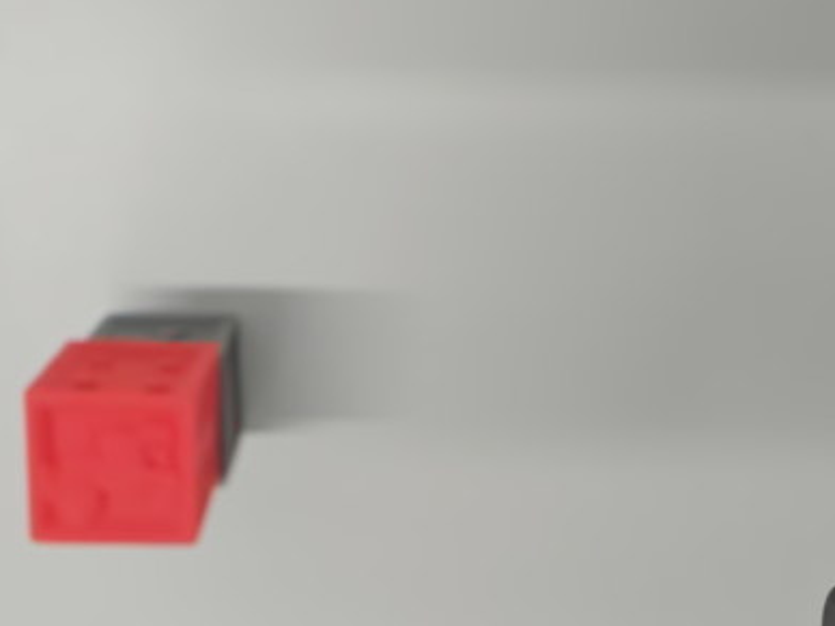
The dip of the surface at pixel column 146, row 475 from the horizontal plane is 2°.
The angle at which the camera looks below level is 76°.
